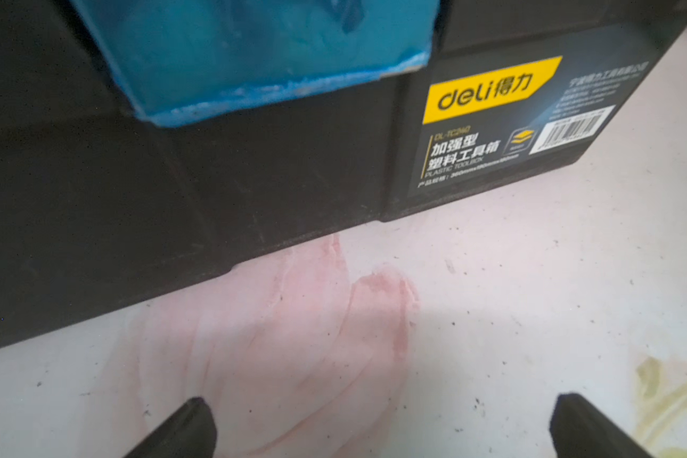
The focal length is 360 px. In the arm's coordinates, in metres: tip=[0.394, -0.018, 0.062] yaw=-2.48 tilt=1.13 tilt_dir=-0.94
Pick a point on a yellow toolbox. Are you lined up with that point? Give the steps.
Yellow toolbox: at (267, 168)
Where the gripper would land if lowered vertically: (377, 442)
Error right in the picture ~ -0.038 m
Error up in the picture ~ 0.063 m
Picture right, in the arm's axes = (cos(yaw), sin(yaw)) = (cos(-2.48), sin(-2.48)) = (-0.789, -0.614)
Picture up, in the arm's axes = (-sin(yaw), cos(yaw)) = (0.614, -0.789)
Move = error right * picture right + error up * picture up = -0.038 * (-0.789, -0.614) + 0.063 * (0.614, -0.789) = (0.069, -0.026) m
Target = tip + move = (0.394, -0.018) + (0.069, -0.026) = (0.463, -0.044) m
Distance to move = sqrt(0.069**2 + (-0.026)**2) = 0.074 m
Lined up (within 0.02 m)? 0.074 >= 0.02, so no
